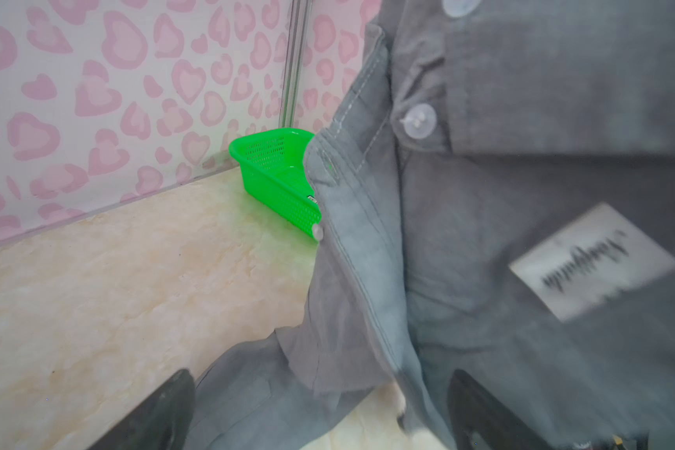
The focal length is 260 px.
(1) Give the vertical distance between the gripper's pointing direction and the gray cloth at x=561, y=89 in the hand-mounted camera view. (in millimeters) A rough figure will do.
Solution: Approximately 89 mm up.
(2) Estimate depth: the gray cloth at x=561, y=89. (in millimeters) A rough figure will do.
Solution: I'd estimate 76 mm.
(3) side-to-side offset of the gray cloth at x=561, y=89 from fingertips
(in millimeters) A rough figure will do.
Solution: Best guess: 72 mm right.
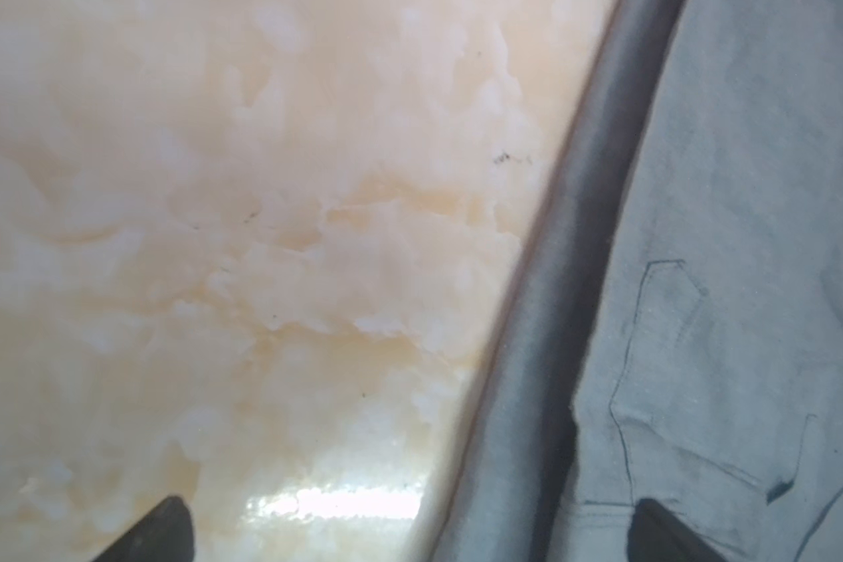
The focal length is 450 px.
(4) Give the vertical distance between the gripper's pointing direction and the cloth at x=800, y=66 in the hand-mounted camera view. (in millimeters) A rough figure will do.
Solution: Approximately 73 mm up.
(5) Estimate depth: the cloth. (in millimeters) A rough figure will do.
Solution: I'd estimate 219 mm.
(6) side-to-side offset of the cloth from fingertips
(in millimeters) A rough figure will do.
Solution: Best guess: 198 mm right.
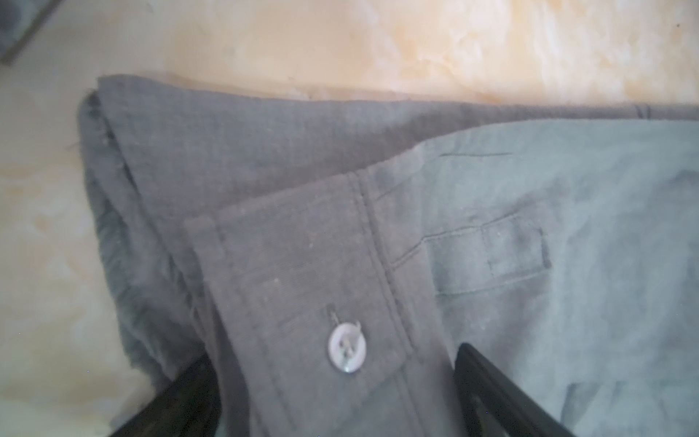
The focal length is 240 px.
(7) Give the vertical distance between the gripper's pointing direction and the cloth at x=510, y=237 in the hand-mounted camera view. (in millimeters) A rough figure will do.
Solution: Approximately 25 mm up.
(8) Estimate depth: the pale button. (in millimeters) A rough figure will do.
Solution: I'd estimate 80 mm.
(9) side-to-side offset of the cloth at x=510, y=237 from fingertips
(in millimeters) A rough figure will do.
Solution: Best guess: 87 mm right.
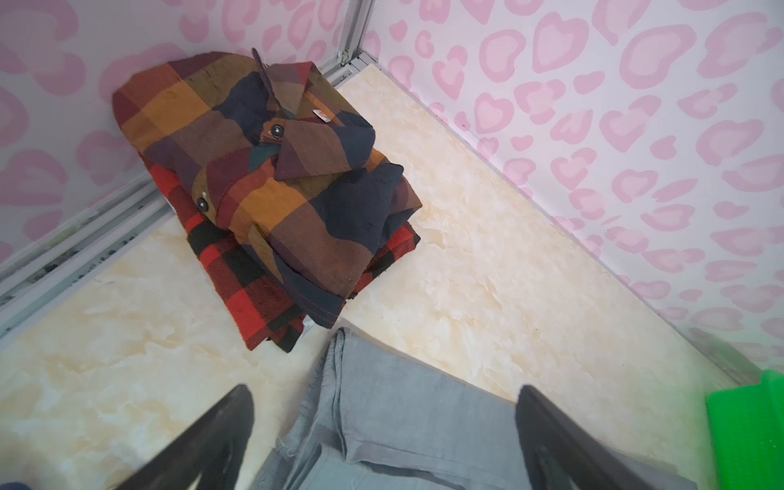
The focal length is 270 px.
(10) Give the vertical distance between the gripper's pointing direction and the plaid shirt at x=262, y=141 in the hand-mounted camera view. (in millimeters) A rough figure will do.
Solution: Approximately 52 mm up.
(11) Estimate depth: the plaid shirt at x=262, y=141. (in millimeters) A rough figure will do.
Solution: I'd estimate 267 mm.
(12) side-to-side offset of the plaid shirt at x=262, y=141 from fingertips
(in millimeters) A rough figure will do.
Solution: Best guess: 113 mm left.
